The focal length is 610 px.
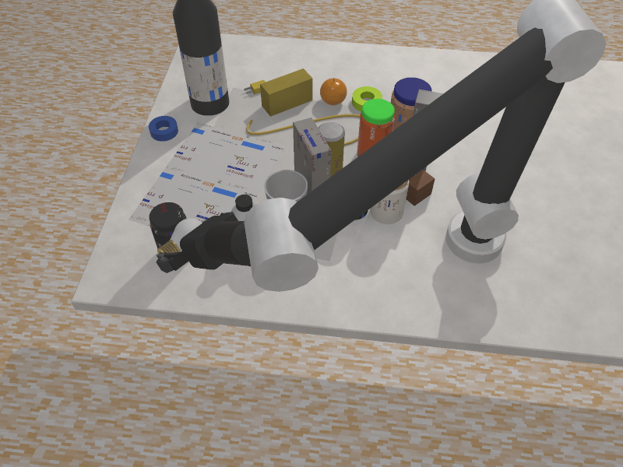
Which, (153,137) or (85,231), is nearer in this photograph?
(153,137)

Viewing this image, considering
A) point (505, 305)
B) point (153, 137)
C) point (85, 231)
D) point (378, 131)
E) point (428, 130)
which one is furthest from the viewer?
point (85, 231)

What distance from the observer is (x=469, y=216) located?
104.4 cm

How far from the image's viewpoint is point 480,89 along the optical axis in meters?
0.762

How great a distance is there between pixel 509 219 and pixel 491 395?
0.988 m

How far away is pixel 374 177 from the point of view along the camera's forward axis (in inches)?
29.46

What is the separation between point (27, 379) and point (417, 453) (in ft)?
3.945

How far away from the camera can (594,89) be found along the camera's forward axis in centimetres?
142.5

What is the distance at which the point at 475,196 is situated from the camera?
1035mm

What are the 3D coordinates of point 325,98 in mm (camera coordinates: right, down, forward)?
(30, -302, 1359)

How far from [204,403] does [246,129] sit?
91.1 centimetres

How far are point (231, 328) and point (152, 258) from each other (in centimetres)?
90.4

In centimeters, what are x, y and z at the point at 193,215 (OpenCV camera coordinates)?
(-23.0, -3.4, 118.6)

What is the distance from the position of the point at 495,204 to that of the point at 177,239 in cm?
52.5

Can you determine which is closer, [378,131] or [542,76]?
[542,76]

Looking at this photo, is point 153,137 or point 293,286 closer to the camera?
point 293,286

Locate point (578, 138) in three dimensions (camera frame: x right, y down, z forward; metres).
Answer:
(0.579, -0.206, 1.322)

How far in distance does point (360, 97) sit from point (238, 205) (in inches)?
18.52

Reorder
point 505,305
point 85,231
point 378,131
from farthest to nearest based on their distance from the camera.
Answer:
point 85,231, point 378,131, point 505,305

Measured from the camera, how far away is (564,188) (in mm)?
1232

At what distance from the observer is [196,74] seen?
1277mm

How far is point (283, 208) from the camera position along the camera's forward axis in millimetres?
754

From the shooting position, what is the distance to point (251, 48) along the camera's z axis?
1.519m
